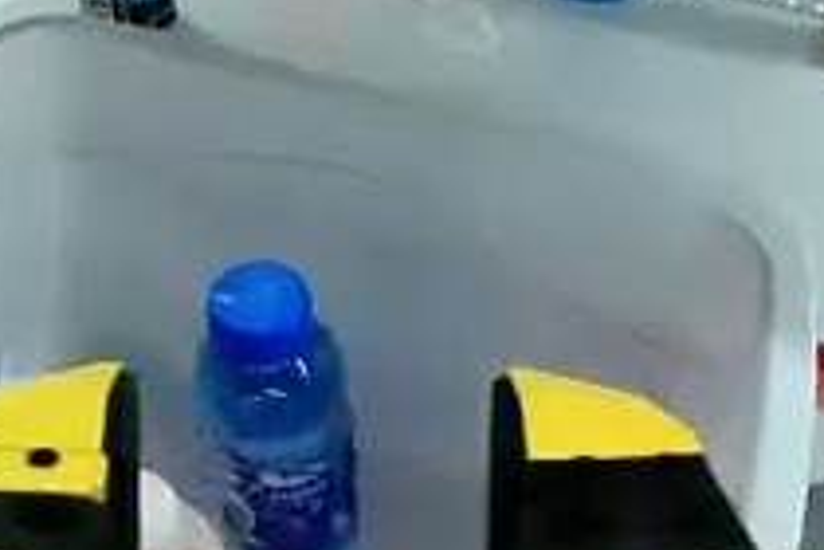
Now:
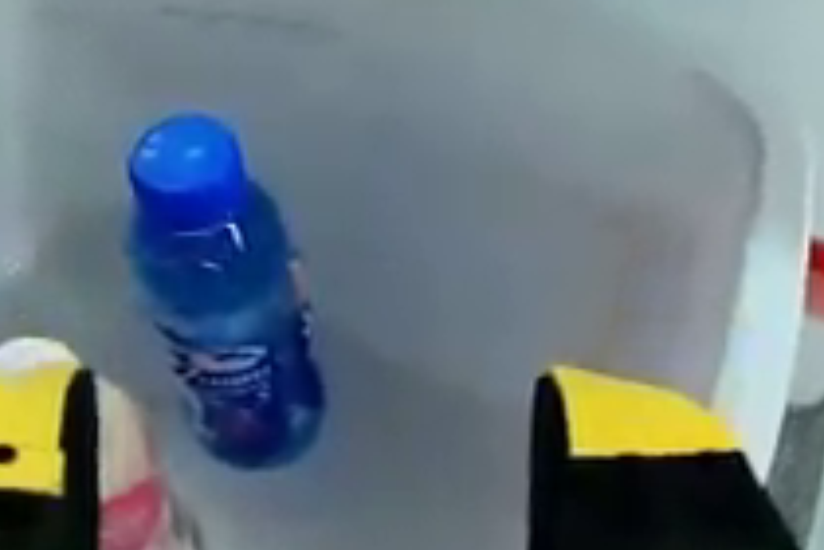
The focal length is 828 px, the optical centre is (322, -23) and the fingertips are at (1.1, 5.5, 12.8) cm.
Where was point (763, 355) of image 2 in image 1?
[783, 451]
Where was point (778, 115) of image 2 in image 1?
[783, 242]
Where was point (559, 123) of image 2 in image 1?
[587, 254]
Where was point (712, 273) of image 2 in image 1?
[737, 383]
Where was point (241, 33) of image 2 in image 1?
[282, 174]
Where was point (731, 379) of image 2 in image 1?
[761, 472]
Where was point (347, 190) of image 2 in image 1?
[382, 315]
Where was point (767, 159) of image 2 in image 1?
[775, 280]
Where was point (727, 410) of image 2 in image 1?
[755, 498]
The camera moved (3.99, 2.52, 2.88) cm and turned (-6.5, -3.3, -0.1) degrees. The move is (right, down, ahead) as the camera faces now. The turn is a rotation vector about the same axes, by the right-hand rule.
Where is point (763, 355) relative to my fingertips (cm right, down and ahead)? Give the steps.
In image 1: (783, 451)
Lens distortion: too large to triangulate
Estimated depth: about 16.7 cm
Right of the camera: about 10.8 cm
Down from the camera: about 9.3 cm
Offset = (right, down, depth) - fingertips = (10.8, 9.3, 16.7) - (1.1, 5.5, 12.8) = (9.7, 3.8, 3.9) cm
If I closed now, would that point be between the fingertips? no
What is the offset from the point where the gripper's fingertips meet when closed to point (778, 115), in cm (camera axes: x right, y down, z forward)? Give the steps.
In image 1: (783, 242)
Lens distortion: too large to triangulate
Estimated depth: about 23.6 cm
Right of the camera: about 14.7 cm
Down from the camera: about 4.5 cm
Offset = (right, down, depth) - fingertips = (14.7, 4.5, 23.6) - (1.1, 5.5, 12.8) = (13.6, -1.0, 10.8) cm
If I closed now, would that point be between the fingertips? no
